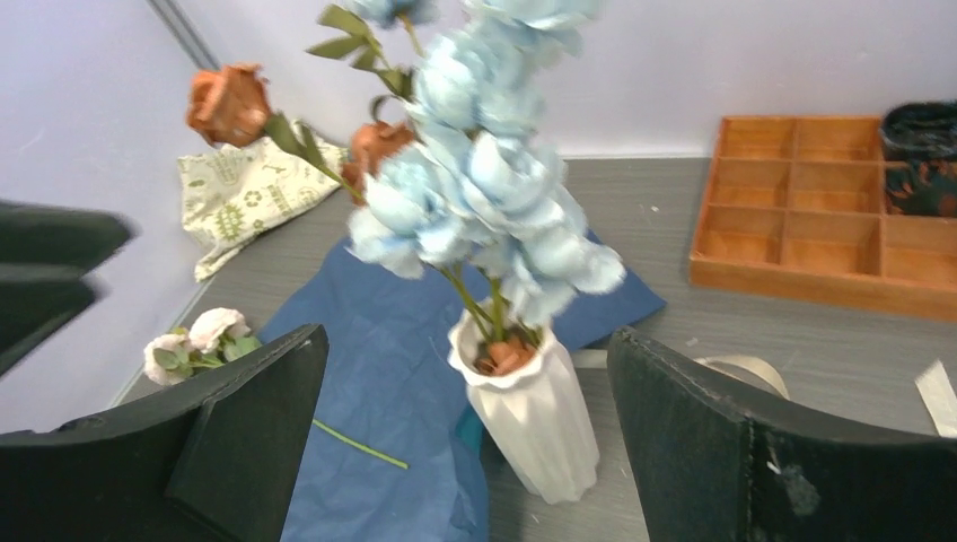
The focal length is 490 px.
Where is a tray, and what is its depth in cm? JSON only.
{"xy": [802, 239], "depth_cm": 55.3}
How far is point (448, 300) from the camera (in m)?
0.658
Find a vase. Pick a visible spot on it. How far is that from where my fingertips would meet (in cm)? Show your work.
Where the fingertips would meet: at (462, 336), depth ≈ 14.9 cm
Vase: at (526, 401), depth ≈ 31.3 cm
Ahead = object depth - fingertip depth = 31.3 - 14.9 = 16.4 cm
Right of the fingertips ≈ 3.7 cm
Down from the fingertips ≈ 6.1 cm
Straight-line distance = √(ahead² + right² + down²) = √(16.4² + 3.7² + 6.1²) = 17.9 cm
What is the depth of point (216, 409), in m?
0.088
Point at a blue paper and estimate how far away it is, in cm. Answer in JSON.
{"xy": [393, 403], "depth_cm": 58.3}
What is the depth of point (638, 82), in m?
0.665
